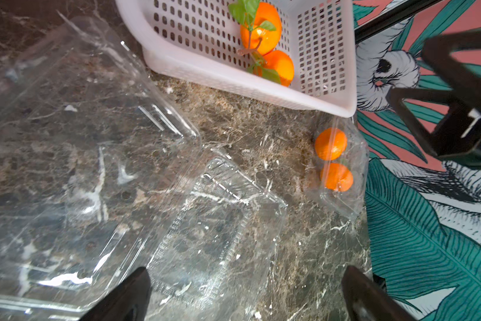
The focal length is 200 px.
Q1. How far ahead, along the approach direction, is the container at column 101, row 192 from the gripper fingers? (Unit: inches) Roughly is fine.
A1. 4 inches.

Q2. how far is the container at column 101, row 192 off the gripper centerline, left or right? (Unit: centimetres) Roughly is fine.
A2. Left 14 centimetres.

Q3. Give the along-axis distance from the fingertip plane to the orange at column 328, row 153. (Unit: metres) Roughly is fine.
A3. 0.29 metres.

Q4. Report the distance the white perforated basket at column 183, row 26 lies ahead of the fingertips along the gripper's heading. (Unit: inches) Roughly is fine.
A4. 10 inches.

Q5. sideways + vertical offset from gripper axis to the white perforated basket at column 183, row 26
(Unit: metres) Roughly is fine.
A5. Left 0.08 metres / up 0.12 metres.

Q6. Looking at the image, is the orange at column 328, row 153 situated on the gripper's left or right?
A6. Right.

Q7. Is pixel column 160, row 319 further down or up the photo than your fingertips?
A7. Down.

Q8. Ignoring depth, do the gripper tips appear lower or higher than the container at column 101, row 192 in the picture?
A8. Lower.

